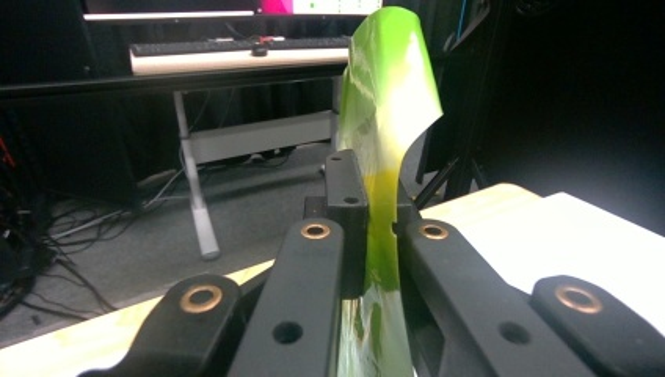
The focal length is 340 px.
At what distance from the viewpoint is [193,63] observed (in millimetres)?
1036

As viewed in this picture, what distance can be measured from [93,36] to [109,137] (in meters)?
0.351

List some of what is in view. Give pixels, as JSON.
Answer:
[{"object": "pouch", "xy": [385, 134]}]

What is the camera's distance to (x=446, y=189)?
4.868ft

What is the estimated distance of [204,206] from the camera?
1.618m

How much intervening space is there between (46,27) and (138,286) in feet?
2.985

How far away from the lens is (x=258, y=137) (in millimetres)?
1671

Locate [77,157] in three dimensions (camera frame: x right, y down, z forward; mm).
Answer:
(-1046, -127, 1385)

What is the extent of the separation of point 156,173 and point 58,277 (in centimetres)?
75.9

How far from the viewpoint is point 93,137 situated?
1305 millimetres

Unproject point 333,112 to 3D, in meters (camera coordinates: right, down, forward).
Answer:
(0.004, -0.396, 1.766)

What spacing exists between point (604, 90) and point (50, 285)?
1892mm

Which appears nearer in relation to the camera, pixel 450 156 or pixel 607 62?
pixel 607 62

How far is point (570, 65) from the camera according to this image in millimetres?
1014

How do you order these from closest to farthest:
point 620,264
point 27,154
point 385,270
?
1. point 385,270
2. point 620,264
3. point 27,154

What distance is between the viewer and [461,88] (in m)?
1.318

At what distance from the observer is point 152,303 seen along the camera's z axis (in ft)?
1.138

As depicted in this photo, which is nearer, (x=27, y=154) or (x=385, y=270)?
(x=385, y=270)
